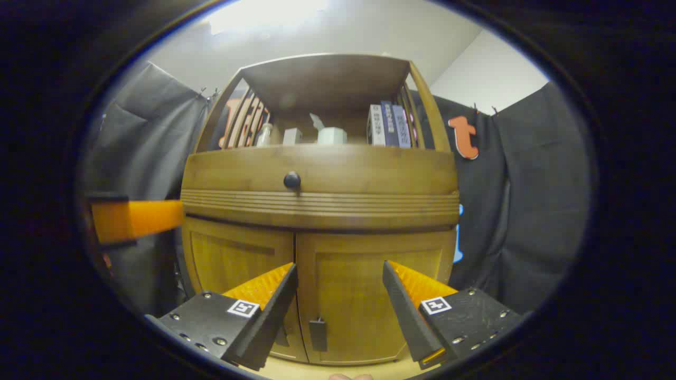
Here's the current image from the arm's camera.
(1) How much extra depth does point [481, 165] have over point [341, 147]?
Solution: Something like 404 mm.
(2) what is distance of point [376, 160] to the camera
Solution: I'd say 214 mm.
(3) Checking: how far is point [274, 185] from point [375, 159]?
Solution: They're about 138 mm apart.
